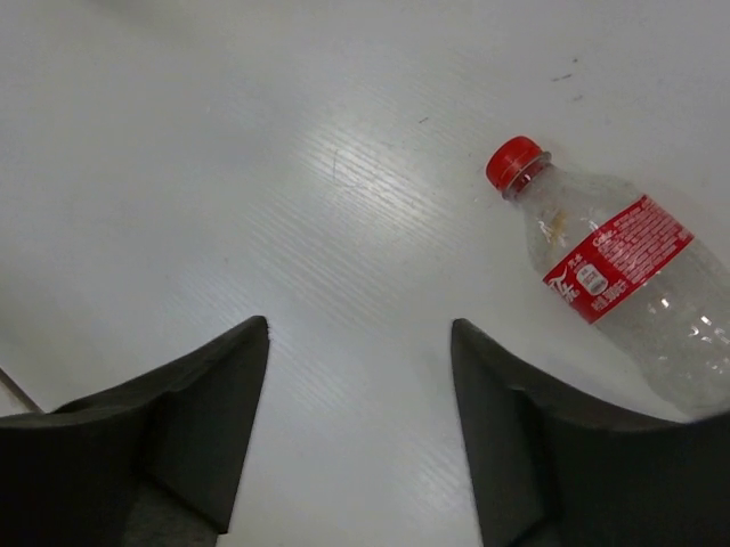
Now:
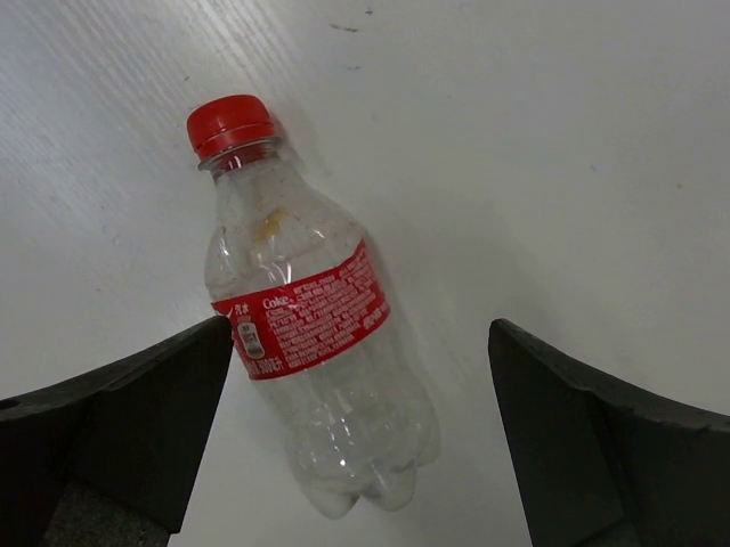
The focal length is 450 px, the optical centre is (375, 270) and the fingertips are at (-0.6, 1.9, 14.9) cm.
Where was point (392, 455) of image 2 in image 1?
out of view
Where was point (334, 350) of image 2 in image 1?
[665, 258]
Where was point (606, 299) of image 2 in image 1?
out of view
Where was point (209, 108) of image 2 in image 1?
[498, 154]
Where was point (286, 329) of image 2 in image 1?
[619, 255]
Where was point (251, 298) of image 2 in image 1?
[581, 246]
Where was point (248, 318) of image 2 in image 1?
[583, 263]
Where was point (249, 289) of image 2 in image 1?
[577, 242]
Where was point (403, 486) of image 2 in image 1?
out of view
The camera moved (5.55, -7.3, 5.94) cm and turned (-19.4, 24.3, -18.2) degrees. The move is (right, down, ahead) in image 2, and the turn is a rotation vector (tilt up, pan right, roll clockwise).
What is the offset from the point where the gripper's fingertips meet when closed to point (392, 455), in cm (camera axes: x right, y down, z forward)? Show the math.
Same point in image 1: out of view, so can't triangulate
Depth ≈ 17.0 cm
Right of the camera = (x - centre x) * depth / focal length = (392 - 375) * 17.0 / 450 = 0.6 cm
Down from the camera = (y - centre y) * depth / focal length = (455 - 270) * 17.0 / 450 = 7.0 cm
Offset = (right, down, depth) - fingertips = (0.6, 7.0, 17.0) - (-0.6, 1.9, 14.9) = (1.2, 5.1, 2.1) cm
Between the fingers? no
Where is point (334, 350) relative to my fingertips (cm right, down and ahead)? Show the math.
Same point in image 1: (665, 258)
Lens distortion: small
Corrected for the turn = (665, 258) rotated by (19.4, -24.3, 18.2) degrees = (463, 168)
Parallax in y = 168 - 350 = -182 px
Pixels from centre = 168 - 270 = -102 px
Depth = (focal length * move down - pixels from centre * move ahead) / parallax = (450 * (-7.3) - (-102) * 5.94) / (-182) = (-3285 - (-605.88)) / (-182) = -2679.12 / (-182) = 14.7 cm
Right of the camera = (x - centre x) * depth / focal length = (334 - 375) * 14.7 / 450 = -1.3 cm
Down from the camera = (y - centre y) * depth / focal length = (350 - 270) * 14.7 / 450 = 2.6 cm
Offset = (right, down, depth) - fingertips = (-1.3, 2.6, 14.7) - (-0.6, 1.9, 14.9) = (-0.7, 0.7, -0.2) cm
Between the fingers? yes
